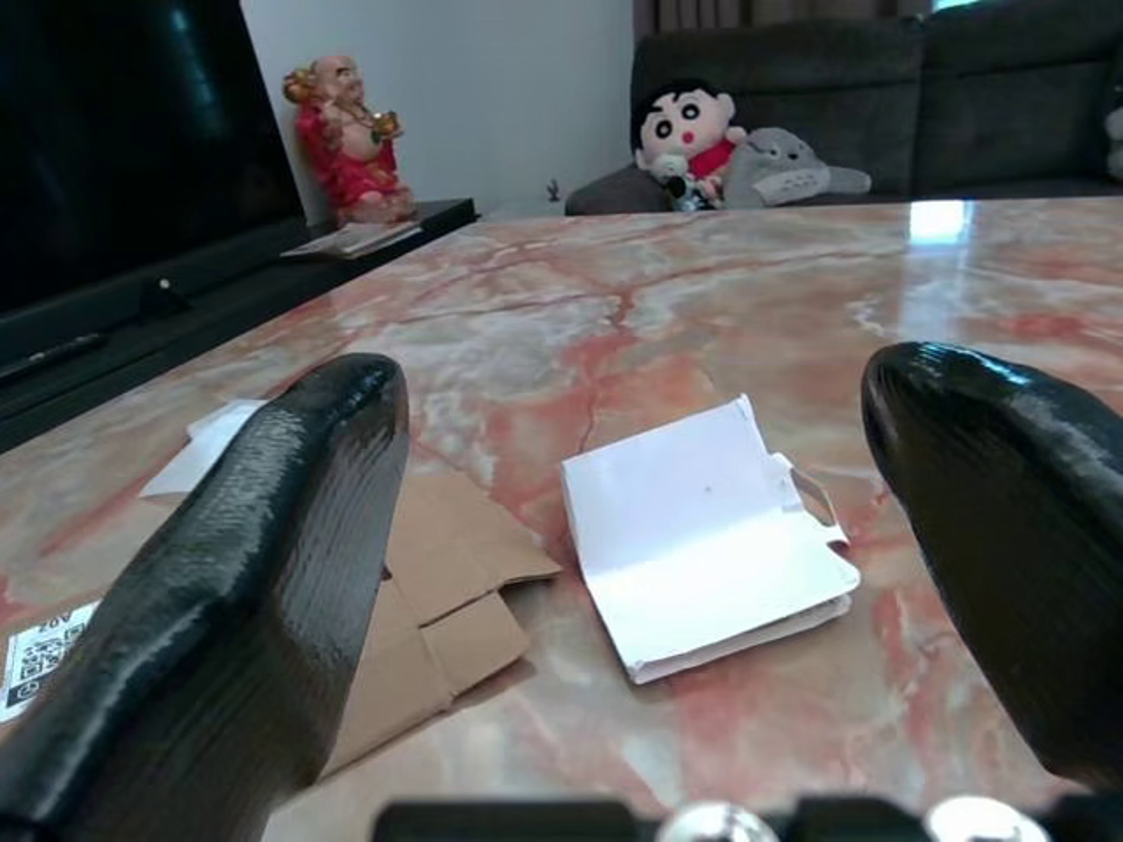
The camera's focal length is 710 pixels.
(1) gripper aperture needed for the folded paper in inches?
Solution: Around 3.7 inches, I'd say.
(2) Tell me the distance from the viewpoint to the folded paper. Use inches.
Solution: I'd estimate 10.9 inches.
